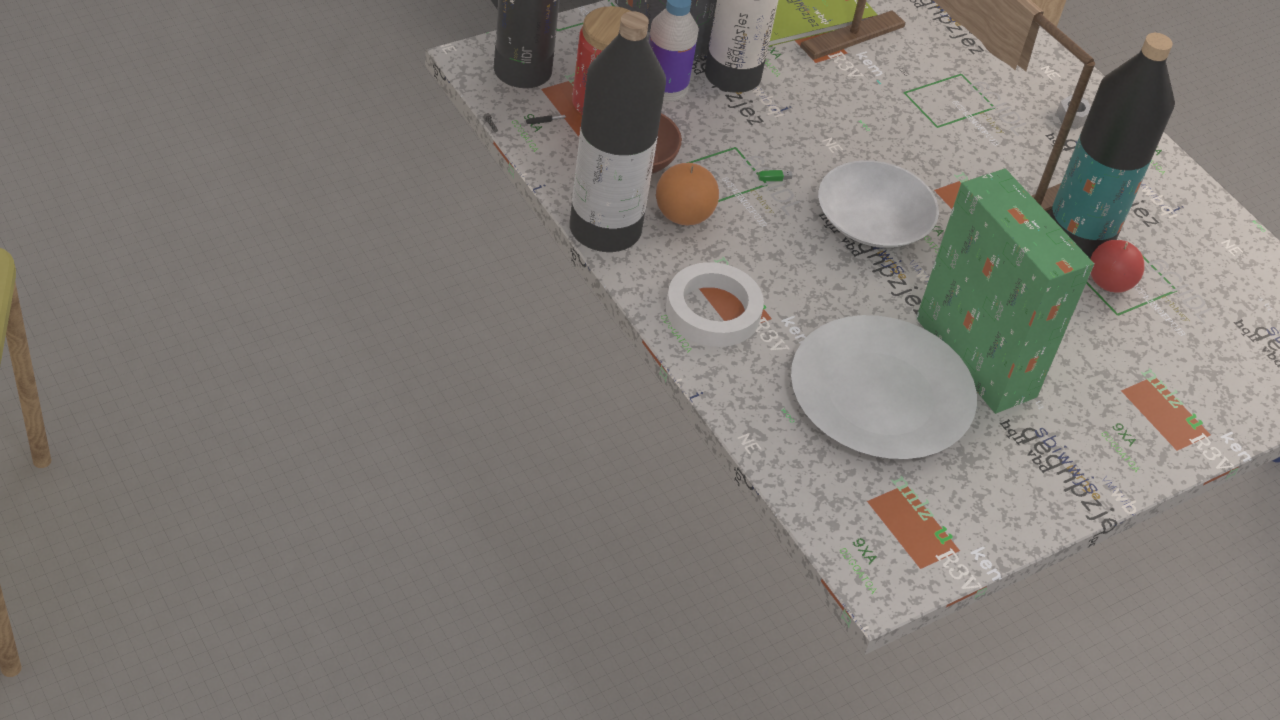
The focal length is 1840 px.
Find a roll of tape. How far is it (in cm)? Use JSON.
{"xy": [707, 327], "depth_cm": 208.7}
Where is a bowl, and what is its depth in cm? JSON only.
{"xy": [878, 203], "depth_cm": 228.6}
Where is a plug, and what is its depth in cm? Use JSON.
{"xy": [774, 175], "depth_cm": 228.9}
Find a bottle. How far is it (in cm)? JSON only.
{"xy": [675, 46], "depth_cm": 230.6}
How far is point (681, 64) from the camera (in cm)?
233.1
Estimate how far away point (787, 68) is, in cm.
244.6
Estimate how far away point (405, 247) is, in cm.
330.6
